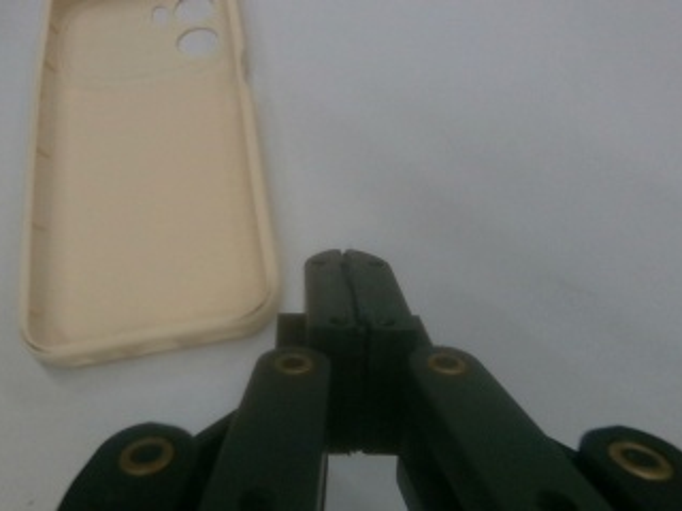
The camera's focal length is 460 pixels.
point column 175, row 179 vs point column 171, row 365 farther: point column 175, row 179
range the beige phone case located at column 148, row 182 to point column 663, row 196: 18 cm
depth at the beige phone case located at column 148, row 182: 16 cm
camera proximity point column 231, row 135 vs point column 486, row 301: point column 486, row 301
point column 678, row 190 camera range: 16 cm
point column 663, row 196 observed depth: 16 cm
